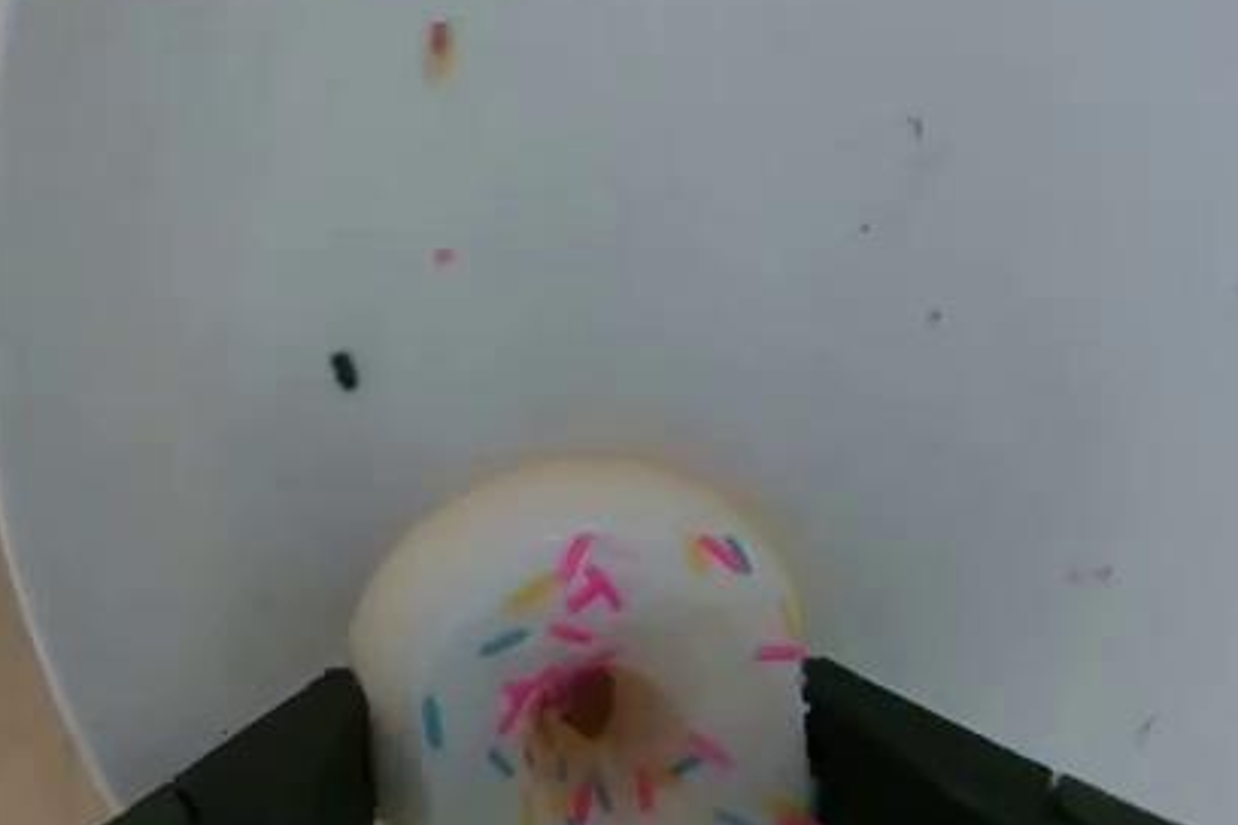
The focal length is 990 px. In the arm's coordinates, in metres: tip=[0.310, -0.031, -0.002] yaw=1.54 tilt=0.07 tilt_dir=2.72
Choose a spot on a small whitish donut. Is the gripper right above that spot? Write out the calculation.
Small whitish donut: at (587, 717)
Where the gripper would land: (568, 684)
Gap right in the image ≈ 0.000 m
Gap up in the image ≈ 0.004 m
Image right, in the arm's axes = (cos(yaw), sin(yaw)) = (cos(1.54), sin(1.54)) = (0.031, 1.000)
Image up, in the arm's axes = (-sin(yaw), cos(yaw)) = (-1.000, 0.031)
Move = gap right × image right + gap up × image up = 0.000 × (0.031, 1.000) + 0.004 × (-1.000, 0.031) = (-0.004, 0.000) m
Goal = tip + move = (0.310, -0.031) + (-0.004, 0.000) = (0.306, -0.031) m
Distance to move = √((-0.004)² + 0.000²) = 0.004 m
Lined up (within 0.02 m)? 0.004 < 0.02, so yes
